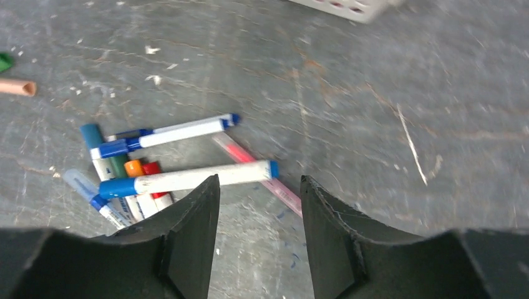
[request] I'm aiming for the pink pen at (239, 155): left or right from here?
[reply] left
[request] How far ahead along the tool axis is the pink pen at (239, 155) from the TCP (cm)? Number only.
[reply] 5.8
